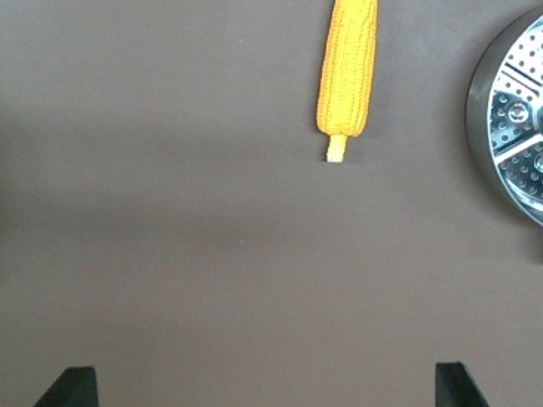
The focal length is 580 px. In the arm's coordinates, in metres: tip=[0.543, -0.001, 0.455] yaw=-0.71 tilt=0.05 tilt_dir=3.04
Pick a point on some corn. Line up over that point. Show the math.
Corn: at (347, 66)
Where the gripper would land: (310, 158)
Error right in the image ≈ 0.038 m
Error up in the image ≈ 0.096 m
Image right, in the arm's axes = (cos(yaw), sin(yaw)) = (cos(-0.71), sin(-0.71)) = (0.758, -0.652)
Image up, in the arm's axes = (-sin(yaw), cos(yaw)) = (0.652, 0.758)
Move = error right × image right + error up × image up = 0.038 × (0.758, -0.652) + 0.096 × (0.652, 0.758) = (0.091, 0.048) m
New position = tip + move = (0.543, -0.001) + (0.091, 0.048) = (0.634, 0.047) m
Length of the move = √(0.091² + 0.048²) = 0.103 m
Lined up already (within 0.02 m)? 0.103 ≥ 0.02, so no
